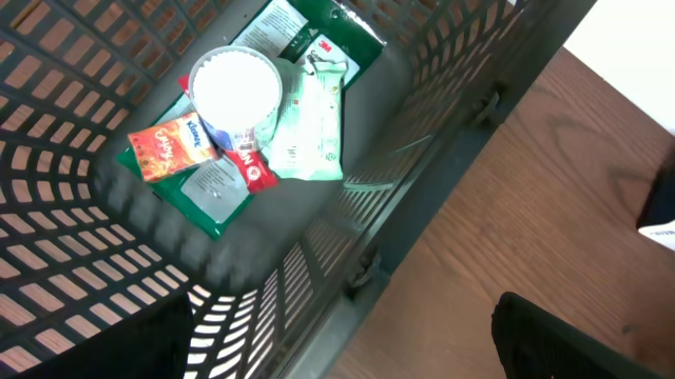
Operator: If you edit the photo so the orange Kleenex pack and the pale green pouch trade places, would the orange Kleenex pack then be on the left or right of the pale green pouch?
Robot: Right.
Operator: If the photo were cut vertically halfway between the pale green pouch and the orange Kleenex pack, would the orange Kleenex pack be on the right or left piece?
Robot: Left.
